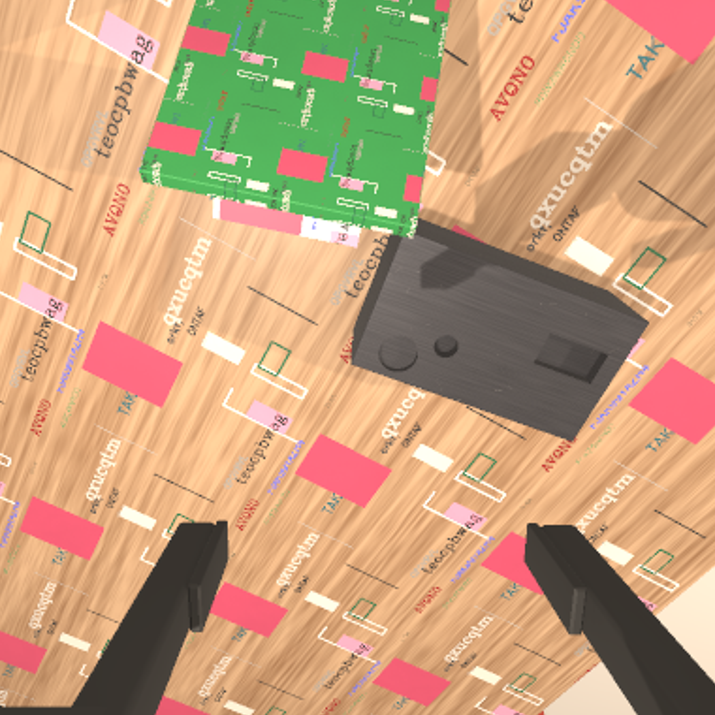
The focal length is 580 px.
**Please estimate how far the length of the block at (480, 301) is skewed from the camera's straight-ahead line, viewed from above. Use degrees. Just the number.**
72

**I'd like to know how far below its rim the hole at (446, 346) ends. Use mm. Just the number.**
11

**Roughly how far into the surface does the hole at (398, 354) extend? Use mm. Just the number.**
6

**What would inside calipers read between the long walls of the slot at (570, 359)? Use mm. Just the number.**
22

